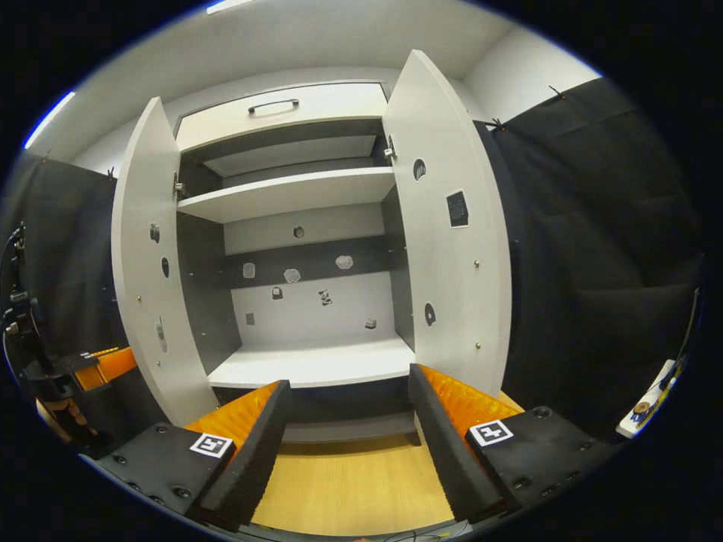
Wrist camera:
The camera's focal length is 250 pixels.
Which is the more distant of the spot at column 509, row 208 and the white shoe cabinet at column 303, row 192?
spot at column 509, row 208
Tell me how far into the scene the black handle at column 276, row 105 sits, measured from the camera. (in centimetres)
23.5
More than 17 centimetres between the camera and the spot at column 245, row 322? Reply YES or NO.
YES.
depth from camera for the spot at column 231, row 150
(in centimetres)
27.6
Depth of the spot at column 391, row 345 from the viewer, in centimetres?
38.1
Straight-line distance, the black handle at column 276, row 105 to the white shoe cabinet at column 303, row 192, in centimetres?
15.1
